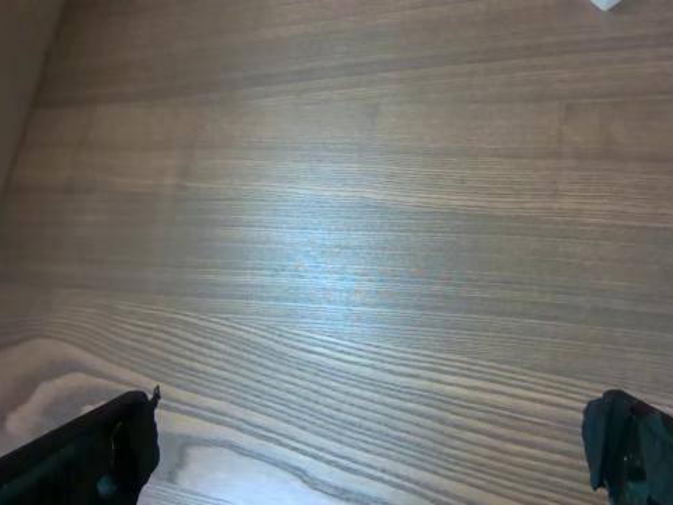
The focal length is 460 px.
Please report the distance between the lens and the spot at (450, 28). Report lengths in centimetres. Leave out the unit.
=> 41.8
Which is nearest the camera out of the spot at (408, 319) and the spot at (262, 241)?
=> spot at (408, 319)
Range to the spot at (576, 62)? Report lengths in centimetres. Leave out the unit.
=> 36.8
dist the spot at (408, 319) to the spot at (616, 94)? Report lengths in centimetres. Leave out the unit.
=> 25.0
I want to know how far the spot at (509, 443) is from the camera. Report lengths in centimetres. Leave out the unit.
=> 32.4
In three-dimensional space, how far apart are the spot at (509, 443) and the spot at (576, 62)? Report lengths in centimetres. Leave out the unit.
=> 31.6
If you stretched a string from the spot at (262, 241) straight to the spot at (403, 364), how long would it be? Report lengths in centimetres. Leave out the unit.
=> 17.4
